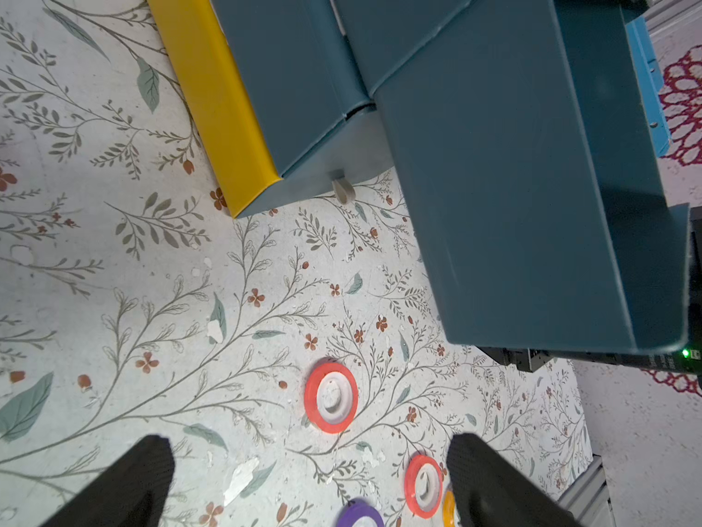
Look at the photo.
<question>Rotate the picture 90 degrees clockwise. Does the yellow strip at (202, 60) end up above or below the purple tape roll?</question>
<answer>above</answer>
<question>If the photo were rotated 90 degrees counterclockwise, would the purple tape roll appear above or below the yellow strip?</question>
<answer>above</answer>
